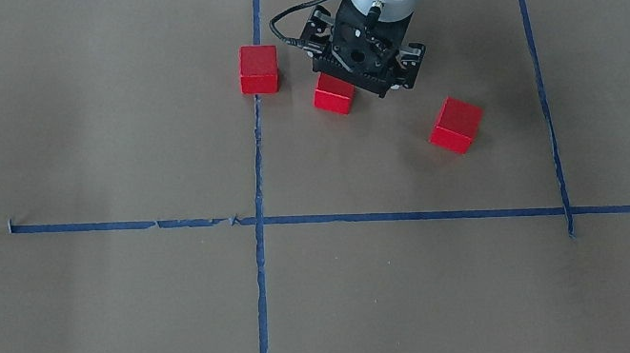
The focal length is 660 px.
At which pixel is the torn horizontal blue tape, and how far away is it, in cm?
(83, 226), 82.0 cm
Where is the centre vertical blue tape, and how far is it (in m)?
(264, 343), 0.776 m
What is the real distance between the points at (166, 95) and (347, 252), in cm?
32.5
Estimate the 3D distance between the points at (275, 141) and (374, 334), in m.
0.278
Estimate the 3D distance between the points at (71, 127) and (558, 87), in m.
0.675
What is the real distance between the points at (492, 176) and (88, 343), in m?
0.548
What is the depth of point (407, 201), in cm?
85.2
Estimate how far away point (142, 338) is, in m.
0.772
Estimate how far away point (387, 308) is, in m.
0.797
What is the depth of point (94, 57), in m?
0.922
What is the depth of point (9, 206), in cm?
82.7
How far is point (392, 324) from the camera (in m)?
0.787
